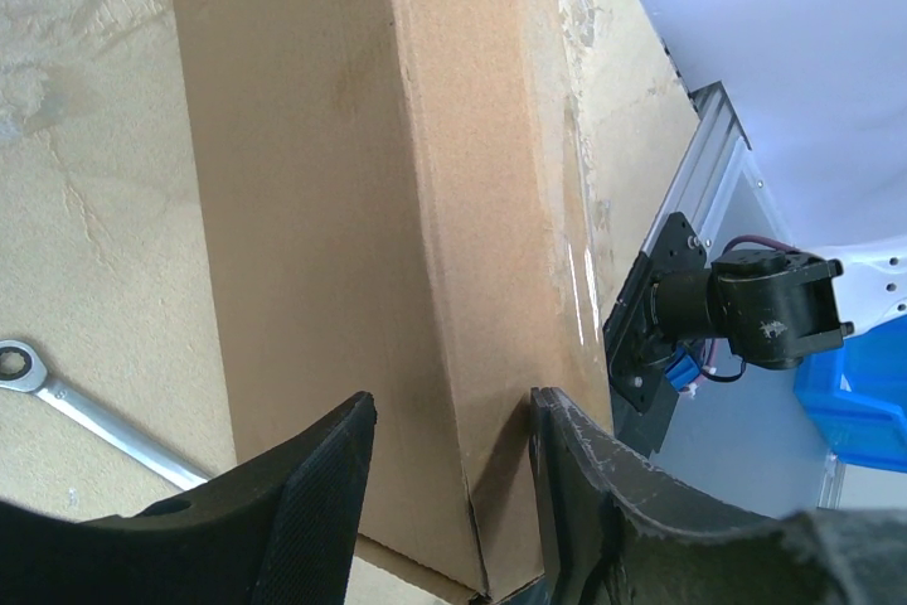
distance left right from fingers to the box @ (402, 230)? Answer: 13 mm to the left
In this picture, the small ratchet wrench @ (13, 371) is left of the gripper or right? Answer: Left
How far is the box @ (402, 230) in front of your fingers, counting only the direction they point? Answer: 24 mm
